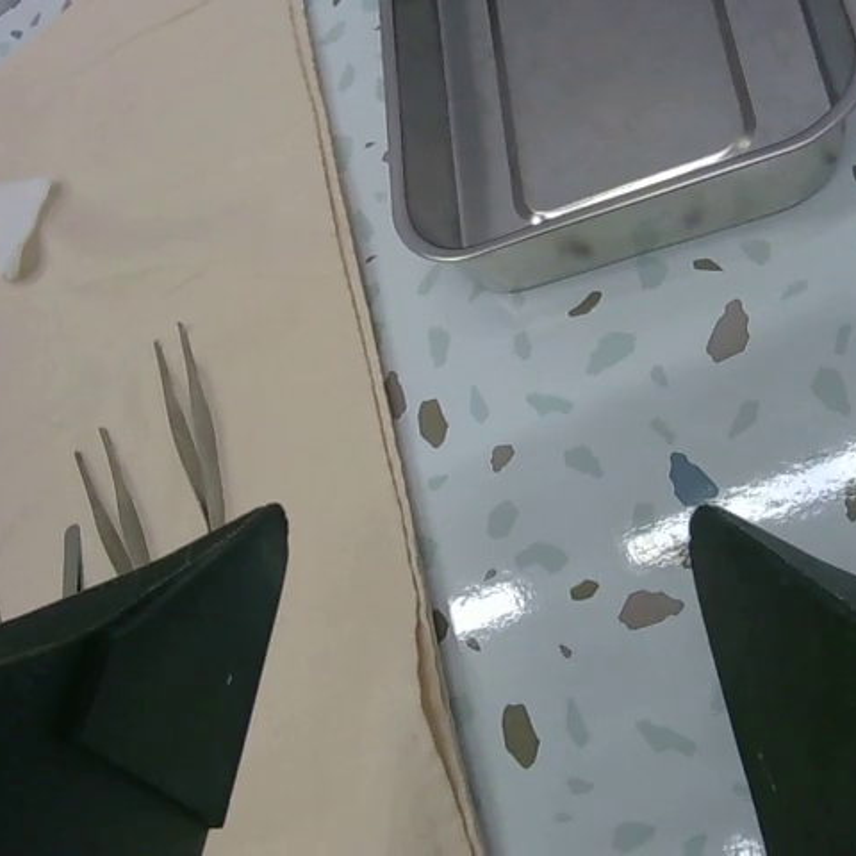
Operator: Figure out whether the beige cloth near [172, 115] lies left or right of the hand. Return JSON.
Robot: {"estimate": "left"}
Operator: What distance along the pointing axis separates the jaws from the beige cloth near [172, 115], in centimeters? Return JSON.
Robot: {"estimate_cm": 30.0}
